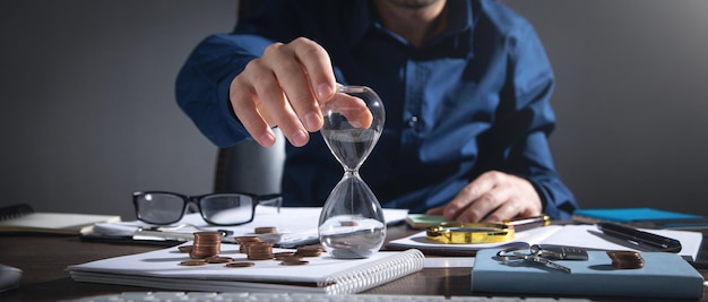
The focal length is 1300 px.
- Which sits in front relative to the camera, the teal notebook seen at [630, 215] or the hourglass seen at [352, 195]?
- The hourglass.
- Depth of the magnifying glass from the viewer? Roughly is fine.
- Around 116 cm.
- I need the actual distance from the spiral notebook seen at [253, 275] to the teal notebook seen at [630, 215], not the on-screen one. Roughly is fine.
- Around 69 cm.
- What depth would a depth sensor at the camera report for the spiral notebook seen at [253, 275]? Roughly is fine.
- Around 96 cm.
- So which is further, the eyeglasses or the point at [398, 80]?
- The point at [398, 80].
- Give the depth of the point at [390, 179] relative to the camera. Roughly is fine.
- Around 187 cm.
- In this picture, how far from the camera is the point at [348, 113]? Roughly is fine.
- Around 104 cm.
- Find the depth of the point at [364, 248]. Roughly is fine.
- Around 105 cm.
